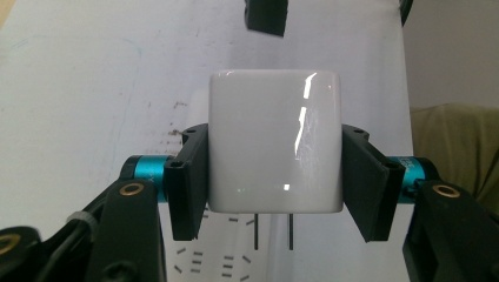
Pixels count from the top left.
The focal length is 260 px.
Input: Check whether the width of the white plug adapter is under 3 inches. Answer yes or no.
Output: yes
